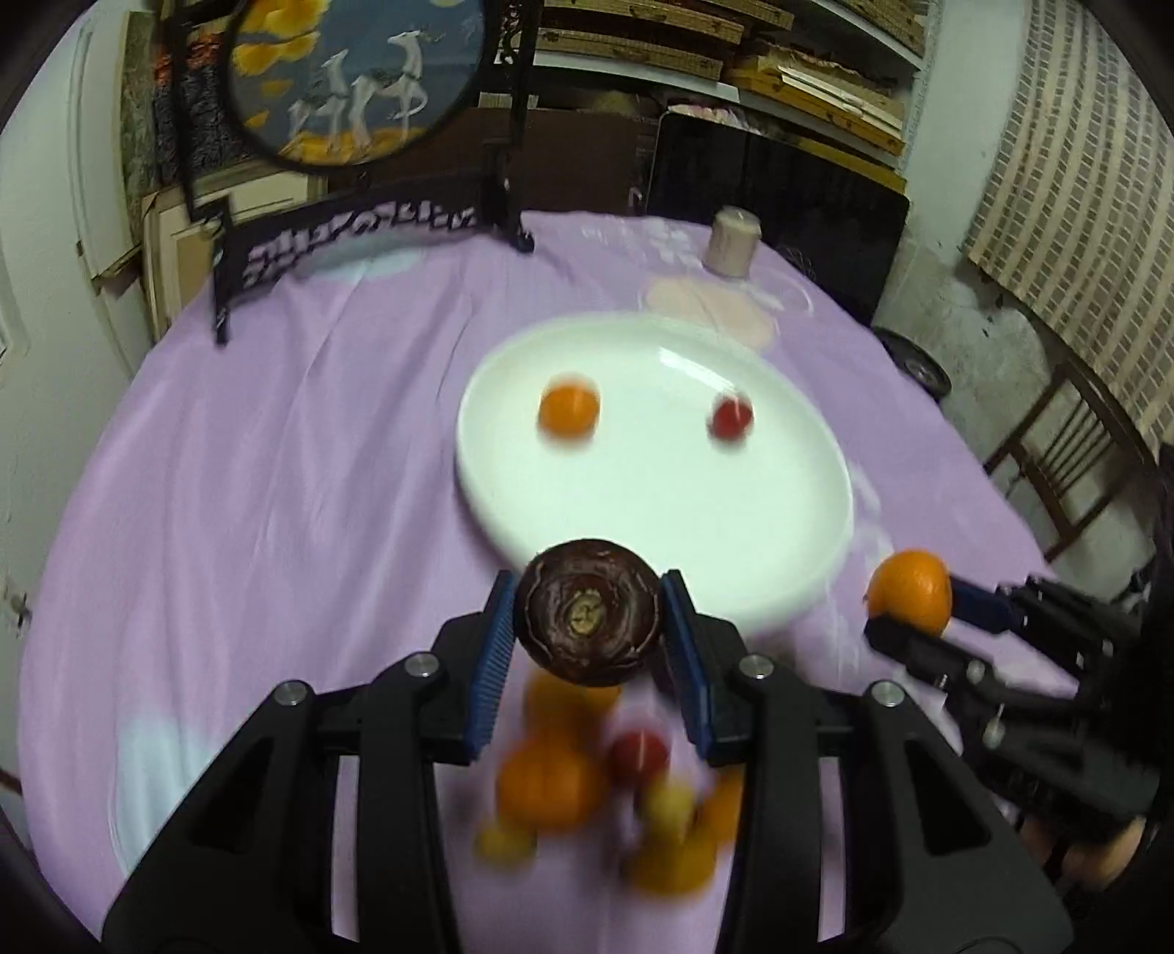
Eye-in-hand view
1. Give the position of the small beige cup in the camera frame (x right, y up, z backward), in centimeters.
[18.7, 28.7, -51.0]
